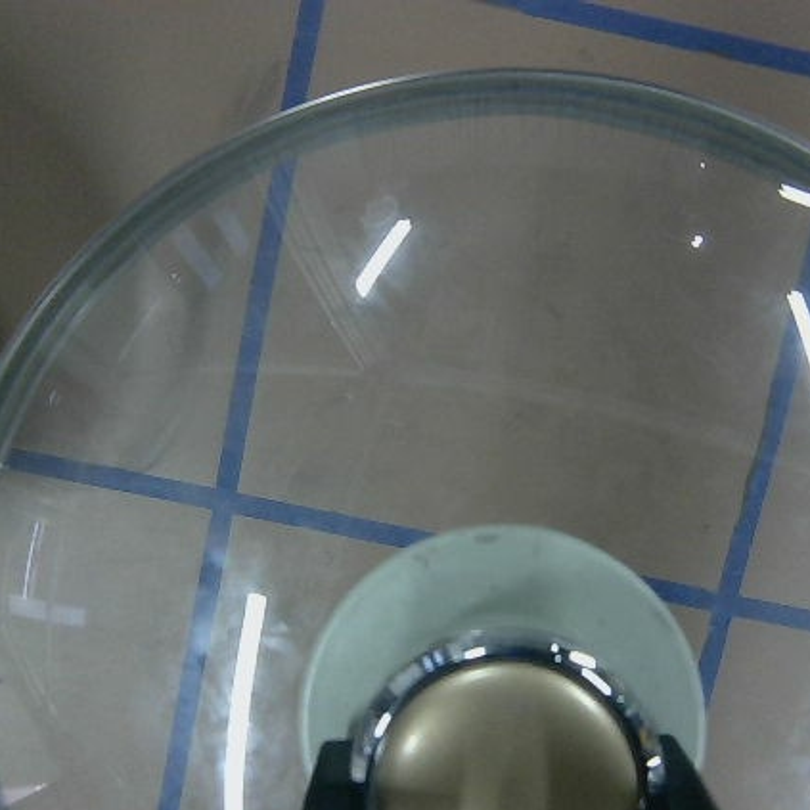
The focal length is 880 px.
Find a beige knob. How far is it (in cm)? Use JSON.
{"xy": [504, 780], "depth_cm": 13.8}
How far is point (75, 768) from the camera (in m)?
0.377
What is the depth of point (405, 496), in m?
0.406
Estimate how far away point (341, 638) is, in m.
0.171
